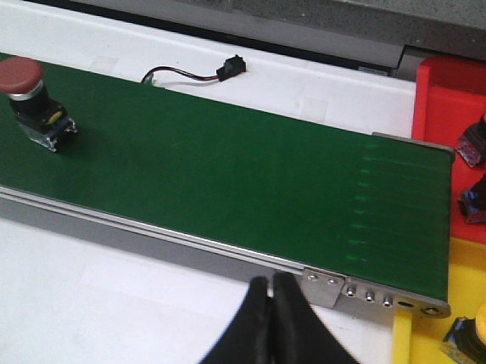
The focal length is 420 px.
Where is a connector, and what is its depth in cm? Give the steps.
Location: (234, 65)
Opposite edges: (217, 74), (243, 62)
Apparent size = √((243 - 217)² + (74 - 62)²) = 29 px
Real size ≈ 3.8 cm
Depth = focal length × real size / apparent size = 420 × 3.8 / 29 = 55.0 cm
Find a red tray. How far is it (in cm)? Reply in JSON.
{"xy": [455, 86], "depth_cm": 53.0}
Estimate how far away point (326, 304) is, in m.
0.370
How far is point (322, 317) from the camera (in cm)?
37.6
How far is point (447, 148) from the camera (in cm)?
39.2
